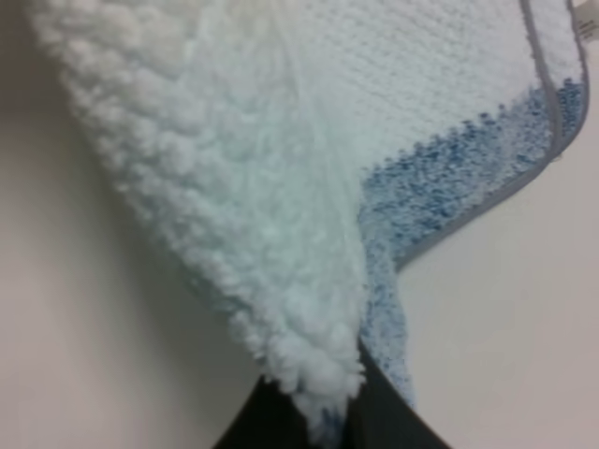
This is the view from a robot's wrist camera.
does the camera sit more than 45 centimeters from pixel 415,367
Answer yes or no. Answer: no
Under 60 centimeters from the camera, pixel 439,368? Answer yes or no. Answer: yes
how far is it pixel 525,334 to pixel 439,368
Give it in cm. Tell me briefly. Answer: Somewhere around 5.5 centimeters.
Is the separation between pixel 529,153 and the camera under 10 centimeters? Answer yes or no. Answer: no
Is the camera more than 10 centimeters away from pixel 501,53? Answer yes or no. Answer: yes
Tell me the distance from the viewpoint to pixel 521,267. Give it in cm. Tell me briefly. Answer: Close to 31.9 centimeters.
